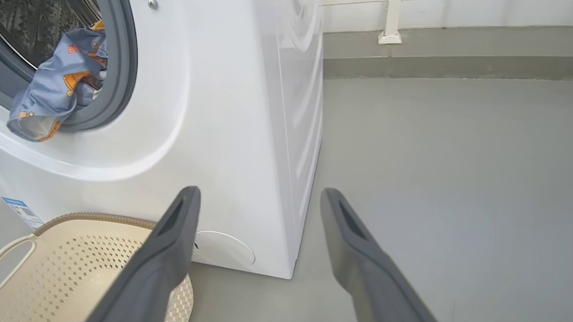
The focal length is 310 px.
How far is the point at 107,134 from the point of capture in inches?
14.96

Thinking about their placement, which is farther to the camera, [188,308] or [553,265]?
[553,265]

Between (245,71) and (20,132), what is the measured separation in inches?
12.14

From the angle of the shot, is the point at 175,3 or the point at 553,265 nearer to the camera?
the point at 175,3

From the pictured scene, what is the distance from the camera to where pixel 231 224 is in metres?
0.426

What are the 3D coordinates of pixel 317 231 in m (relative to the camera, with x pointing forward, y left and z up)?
(0.580, -0.056, -0.130)

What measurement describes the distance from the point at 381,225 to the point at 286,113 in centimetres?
34.0

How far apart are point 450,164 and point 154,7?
0.648 m

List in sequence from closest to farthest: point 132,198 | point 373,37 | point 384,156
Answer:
point 132,198
point 384,156
point 373,37

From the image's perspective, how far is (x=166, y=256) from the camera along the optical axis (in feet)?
0.231

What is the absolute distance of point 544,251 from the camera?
0.522 meters

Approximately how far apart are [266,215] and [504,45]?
3.056ft

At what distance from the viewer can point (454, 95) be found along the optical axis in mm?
873

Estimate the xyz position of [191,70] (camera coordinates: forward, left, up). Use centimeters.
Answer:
(27.2, 8.9, 8.5)

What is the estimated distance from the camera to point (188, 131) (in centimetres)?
32.3

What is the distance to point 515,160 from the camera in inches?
26.58

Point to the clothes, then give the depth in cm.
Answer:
[52, 85], 34.1 cm

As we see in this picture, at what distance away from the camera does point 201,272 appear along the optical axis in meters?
0.538
